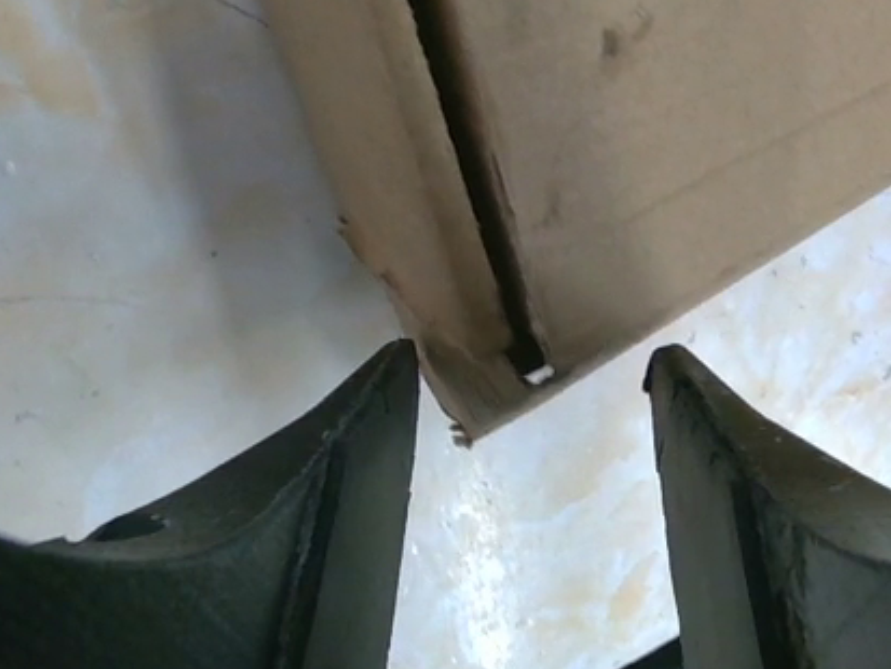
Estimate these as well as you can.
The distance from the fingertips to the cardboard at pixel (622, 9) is 6.8 cm.
